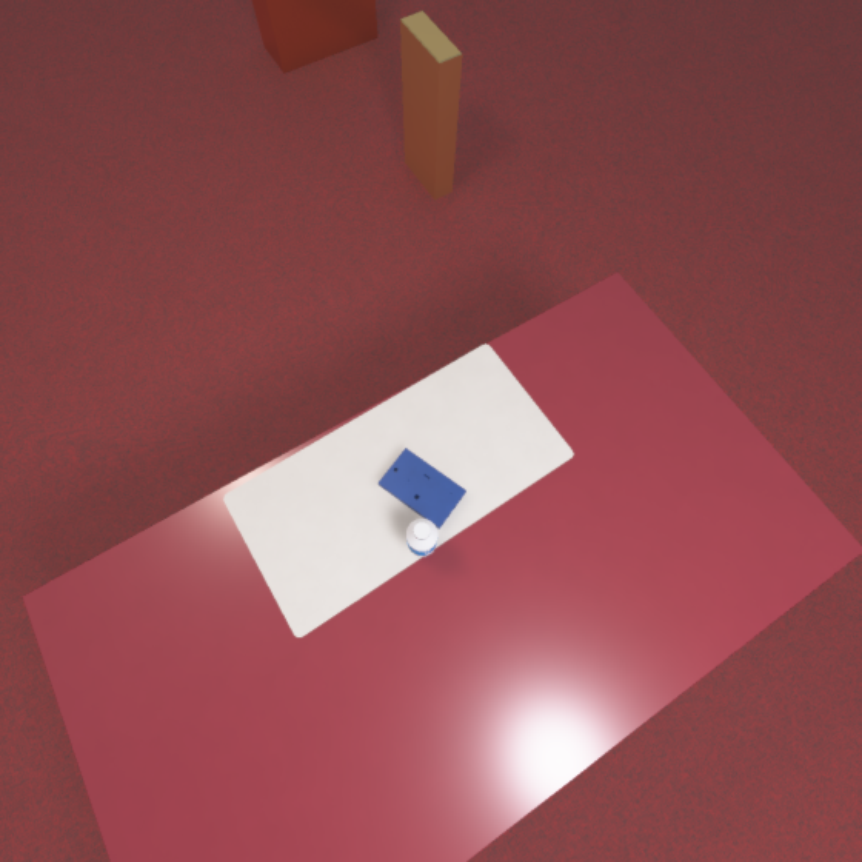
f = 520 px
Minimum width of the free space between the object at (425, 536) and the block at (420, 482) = 0.01m
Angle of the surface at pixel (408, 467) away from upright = 90°
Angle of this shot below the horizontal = 69°
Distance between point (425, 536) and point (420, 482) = 0.17m
